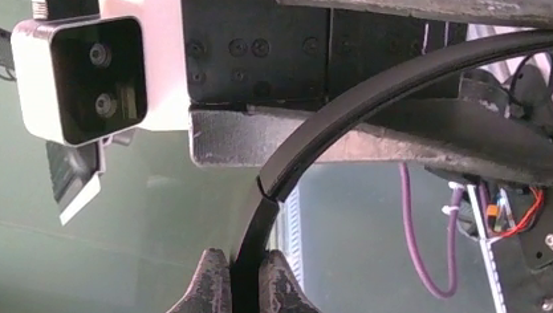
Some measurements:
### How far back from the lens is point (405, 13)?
It's 15.9 cm away.

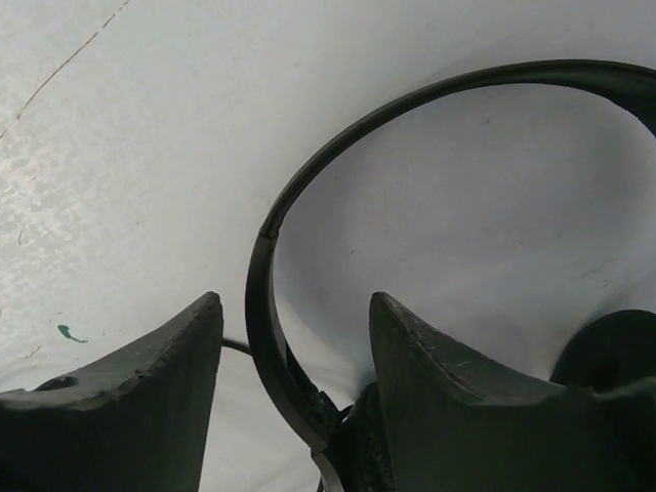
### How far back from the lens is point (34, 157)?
It's 13.9 cm away.

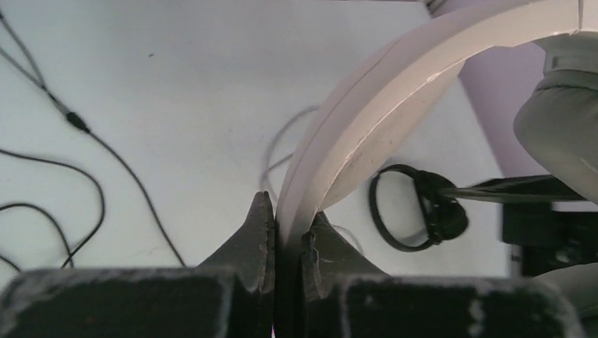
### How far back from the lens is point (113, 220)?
It's 48.1 cm away.

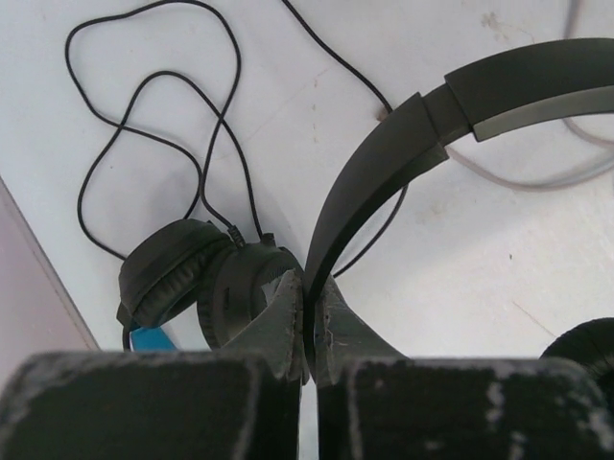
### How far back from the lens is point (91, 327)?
It's 47.3 cm away.

